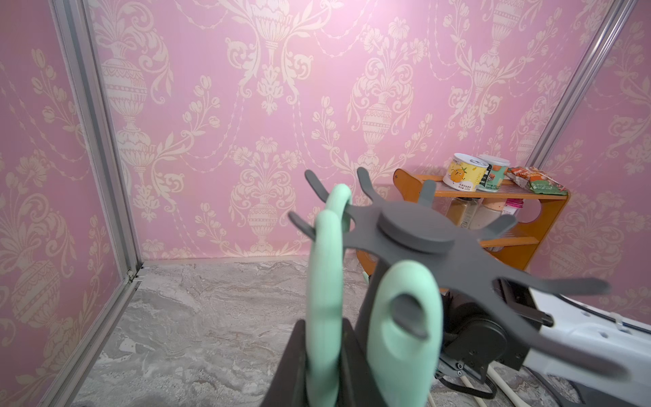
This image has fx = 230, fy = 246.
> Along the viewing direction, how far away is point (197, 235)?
61.4 centimetres
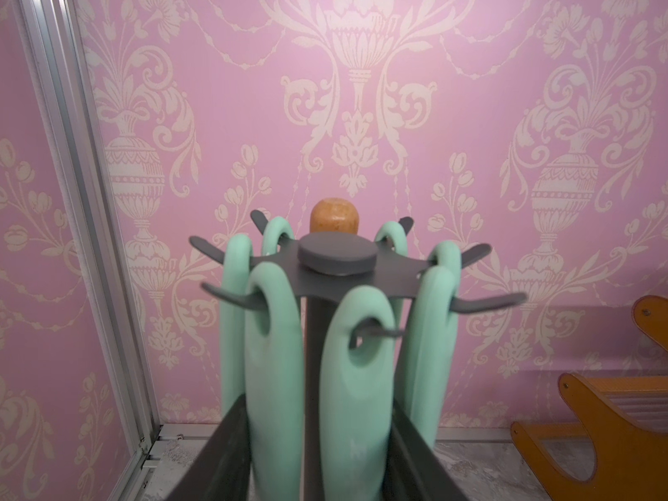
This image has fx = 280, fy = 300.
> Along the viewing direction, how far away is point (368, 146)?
34.8 centimetres
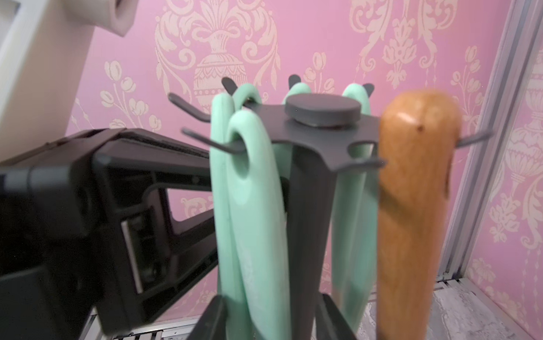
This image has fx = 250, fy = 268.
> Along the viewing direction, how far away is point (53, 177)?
6.2 centimetres
